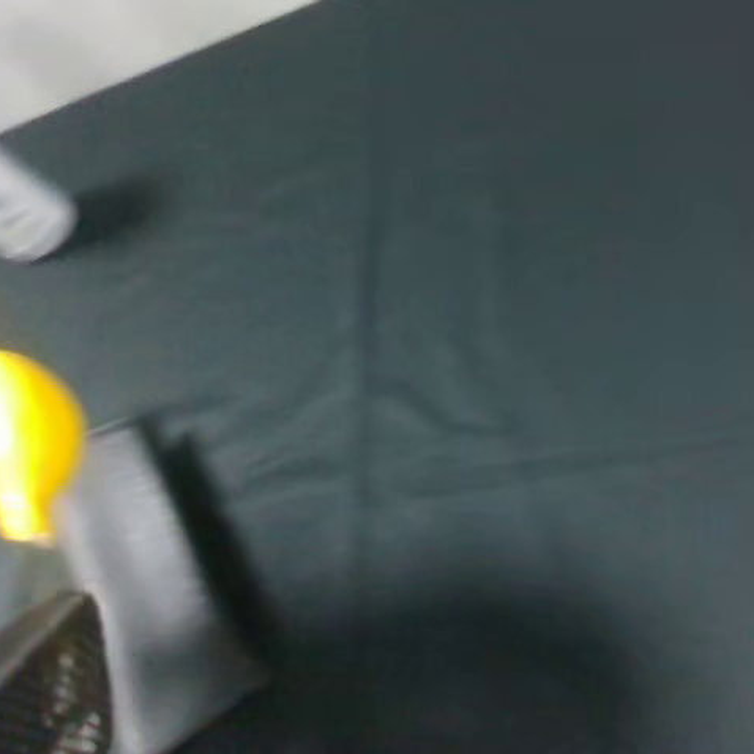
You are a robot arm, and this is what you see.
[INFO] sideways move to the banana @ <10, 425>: 136 mm to the left
